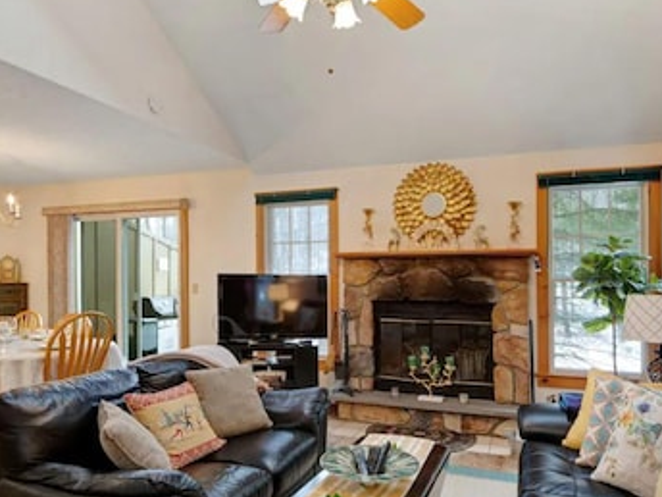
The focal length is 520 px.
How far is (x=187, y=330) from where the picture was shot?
5541 mm

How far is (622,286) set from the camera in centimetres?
361

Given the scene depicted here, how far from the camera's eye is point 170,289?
7274mm

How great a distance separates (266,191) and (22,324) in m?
2.72

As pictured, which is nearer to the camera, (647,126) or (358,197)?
(647,126)

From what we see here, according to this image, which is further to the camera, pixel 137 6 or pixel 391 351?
pixel 391 351

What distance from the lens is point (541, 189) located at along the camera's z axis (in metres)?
4.47

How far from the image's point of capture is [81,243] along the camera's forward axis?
6580mm

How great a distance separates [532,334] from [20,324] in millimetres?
4846

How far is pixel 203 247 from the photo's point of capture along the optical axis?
221 inches

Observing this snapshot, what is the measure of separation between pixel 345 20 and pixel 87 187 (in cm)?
483

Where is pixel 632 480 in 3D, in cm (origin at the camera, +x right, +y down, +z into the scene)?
(117, 90, 193)

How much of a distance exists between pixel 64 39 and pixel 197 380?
7.49 feet

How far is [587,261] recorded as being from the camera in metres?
3.70

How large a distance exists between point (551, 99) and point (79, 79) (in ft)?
11.1

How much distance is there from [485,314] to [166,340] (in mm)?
4413

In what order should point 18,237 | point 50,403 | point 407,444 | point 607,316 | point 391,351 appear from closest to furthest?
point 50,403
point 407,444
point 607,316
point 391,351
point 18,237

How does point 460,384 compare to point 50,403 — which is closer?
point 50,403

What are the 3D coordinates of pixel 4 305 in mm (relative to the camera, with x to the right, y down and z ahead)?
(-3848, 695, 6122)

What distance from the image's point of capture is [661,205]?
4.13 meters

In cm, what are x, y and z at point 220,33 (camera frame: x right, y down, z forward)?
(-84, -161, 412)

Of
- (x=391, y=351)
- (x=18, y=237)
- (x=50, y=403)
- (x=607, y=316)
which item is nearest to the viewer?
(x=50, y=403)

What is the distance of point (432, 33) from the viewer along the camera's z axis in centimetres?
391
